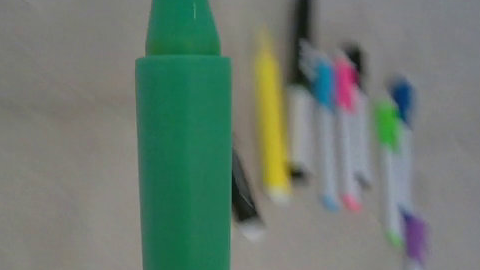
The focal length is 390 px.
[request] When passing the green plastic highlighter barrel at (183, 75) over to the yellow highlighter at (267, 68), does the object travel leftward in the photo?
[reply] No
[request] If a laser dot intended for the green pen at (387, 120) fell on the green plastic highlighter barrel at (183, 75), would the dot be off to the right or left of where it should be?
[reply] Left
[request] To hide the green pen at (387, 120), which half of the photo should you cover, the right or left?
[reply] Right
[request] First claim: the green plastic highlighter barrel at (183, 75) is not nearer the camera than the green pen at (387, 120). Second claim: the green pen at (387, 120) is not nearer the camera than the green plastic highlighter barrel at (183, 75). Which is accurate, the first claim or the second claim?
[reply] The second claim
